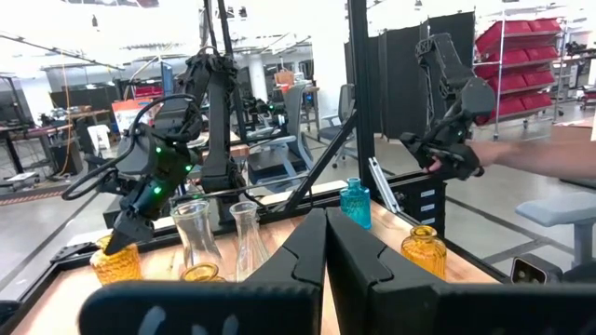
which is nearer, point (88, 71) or point (179, 108) -> Point (179, 108)
which is nearer, point (18, 247) or point (56, 109) -> Point (18, 247)
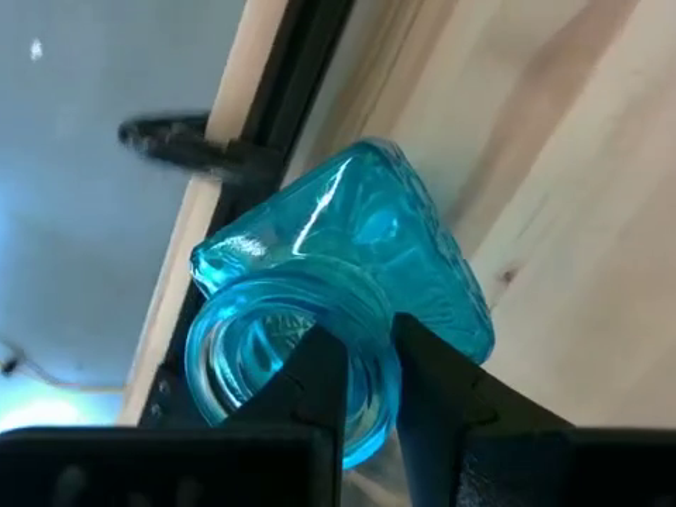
which is nearer, point (573, 192) or point (30, 55) -> Point (573, 192)
which is nearer, point (511, 82) or point (47, 154) -> Point (511, 82)
